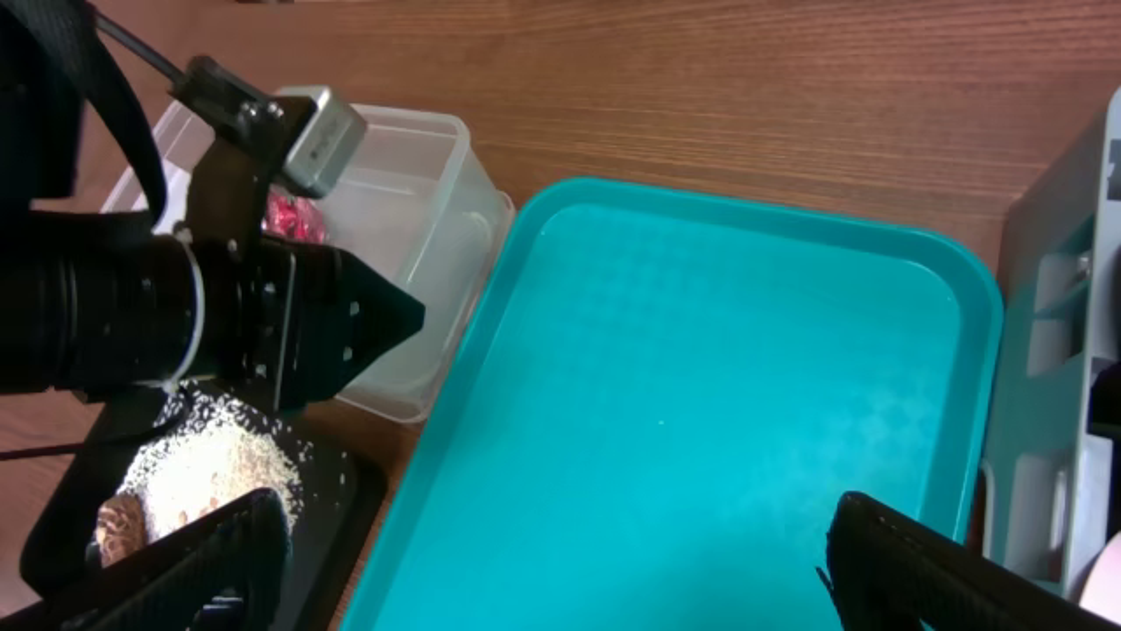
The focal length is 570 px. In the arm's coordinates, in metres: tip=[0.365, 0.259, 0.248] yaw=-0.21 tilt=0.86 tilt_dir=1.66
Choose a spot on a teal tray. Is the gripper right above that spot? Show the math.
Teal tray: pixel (736, 351)
Where the gripper would land: (701, 538)
Offset right in the picture ~ 0.030 m
Offset up in the picture ~ 0.107 m
Picture right, in the arm's axes = (cos(yaw), sin(yaw)) = (cos(-0.21), sin(-0.21)) = (0.978, -0.208)
Picture up, in the arm's axes = (-sin(yaw), cos(yaw)) = (0.208, 0.978)
Move = offset right * picture right + offset up * picture up = 0.030 * (0.978, -0.208) + 0.107 * (0.208, 0.978) = (0.052, 0.098) m
Goal = tip + move = (0.365, 0.259) + (0.052, 0.098) = (0.417, 0.357) m
Distance to move = sqrt(0.052**2 + 0.098**2) = 0.111 m
Lined up (within 0.02 m)? 0.111 >= 0.02, so no
